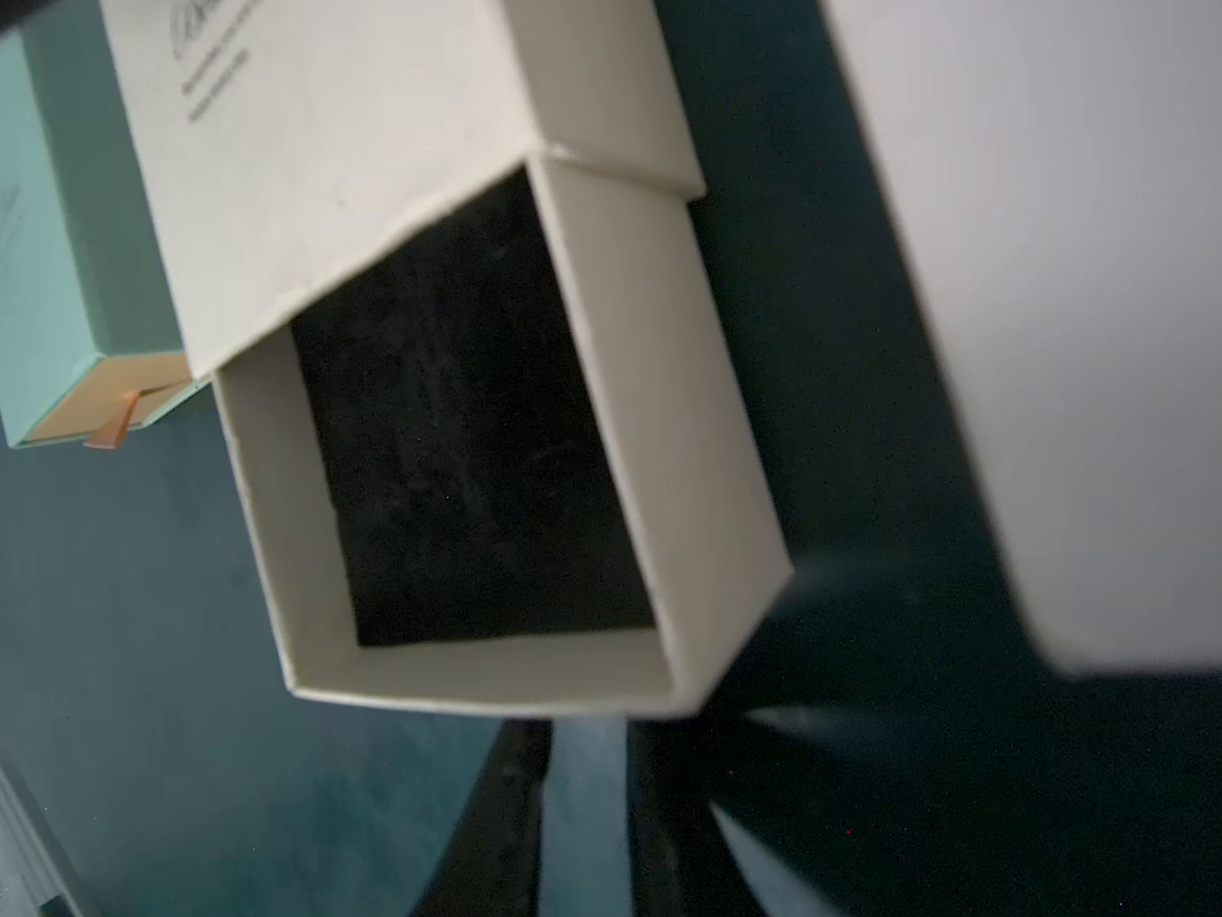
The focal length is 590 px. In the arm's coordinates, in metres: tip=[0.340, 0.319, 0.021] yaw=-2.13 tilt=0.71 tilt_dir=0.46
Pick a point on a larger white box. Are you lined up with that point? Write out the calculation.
Larger white box: at (379, 45)
Where the gripper would land, going straight down: (590, 740)
Offset right in the image ≈ -0.010 m
Offset up in the image ≈ 0.090 m
Image right, in the arm's axes = (cos(yaw), sin(yaw)) = (cos(-2.13), sin(-2.13)) = (-0.531, -0.848)
Image up, in the arm's axes = (-sin(yaw), cos(yaw)) = (0.848, -0.531)
Move = offset right · image right + offset up · image up = -0.010 · (-0.531, -0.848) + 0.090 · (0.848, -0.531) = (0.082, -0.039) m
Target = tip + move = (0.340, 0.319) + (0.082, -0.039) = (0.422, 0.280) m
Length of the move = √(0.082² + (-0.039)²) = 0.091 m
Lined up (within 0.02 m)? 0.091 ≥ 0.02, so no
